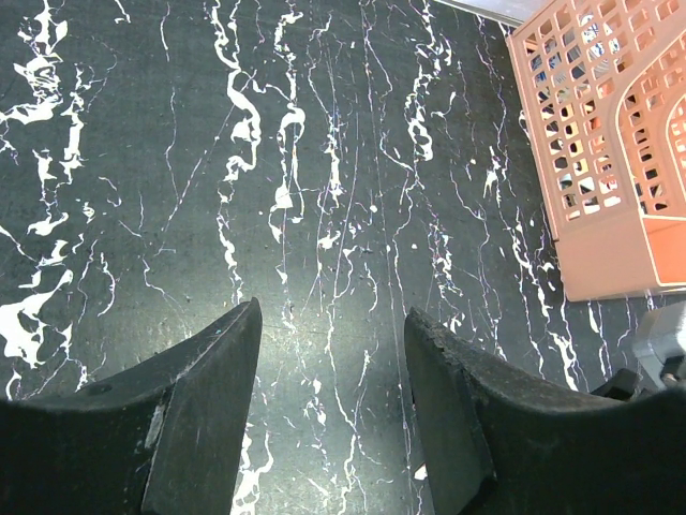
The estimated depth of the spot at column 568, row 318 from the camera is 42.3 cm.
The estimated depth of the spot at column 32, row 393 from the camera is 23.4 cm.
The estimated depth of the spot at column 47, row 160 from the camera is 26.6 cm.
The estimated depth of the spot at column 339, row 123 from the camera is 36.7 cm.
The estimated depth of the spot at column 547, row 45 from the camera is 45.7 cm.
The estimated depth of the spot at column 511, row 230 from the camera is 42.1 cm.
